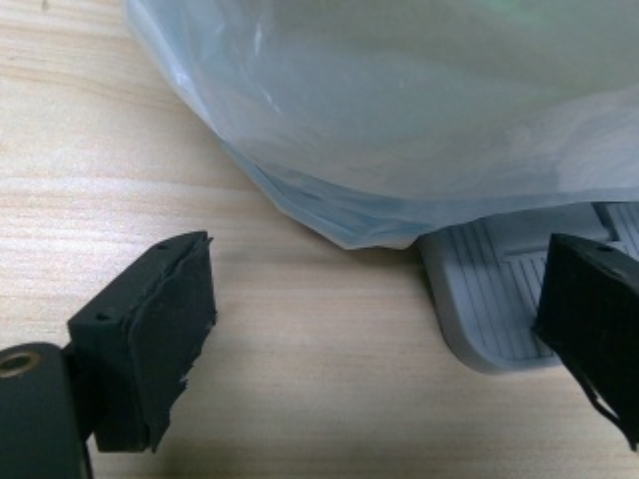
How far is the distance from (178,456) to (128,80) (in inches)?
4.31

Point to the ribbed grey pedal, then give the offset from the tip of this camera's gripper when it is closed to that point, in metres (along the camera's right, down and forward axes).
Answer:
(500, 290), offset (0.027, 0.004, -0.015)

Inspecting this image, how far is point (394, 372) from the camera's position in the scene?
0.098 meters

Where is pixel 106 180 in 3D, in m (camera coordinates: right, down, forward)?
(-0.056, -0.016, 0.118)

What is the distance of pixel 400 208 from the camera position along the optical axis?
0.086m

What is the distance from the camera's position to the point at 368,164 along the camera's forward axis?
0.065m

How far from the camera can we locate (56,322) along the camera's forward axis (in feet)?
0.322

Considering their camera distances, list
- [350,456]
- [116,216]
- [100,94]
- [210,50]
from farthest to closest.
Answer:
1. [100,94]
2. [116,216]
3. [350,456]
4. [210,50]

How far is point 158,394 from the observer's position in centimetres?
6.5

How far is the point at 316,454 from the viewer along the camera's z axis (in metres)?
0.088

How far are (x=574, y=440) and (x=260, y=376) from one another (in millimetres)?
71

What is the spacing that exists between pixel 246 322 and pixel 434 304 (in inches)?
1.80

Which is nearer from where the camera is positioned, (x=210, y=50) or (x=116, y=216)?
(x=210, y=50)

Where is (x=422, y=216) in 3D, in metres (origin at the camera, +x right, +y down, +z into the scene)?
(0.021, -0.005, 0.087)

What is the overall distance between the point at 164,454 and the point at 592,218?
11.0 cm

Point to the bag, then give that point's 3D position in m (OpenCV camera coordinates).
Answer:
(436,98), at (0.015, -0.018, 0.054)

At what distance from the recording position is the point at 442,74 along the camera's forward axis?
0.171 feet

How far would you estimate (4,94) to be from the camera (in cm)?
13.0

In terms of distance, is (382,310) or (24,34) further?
(24,34)
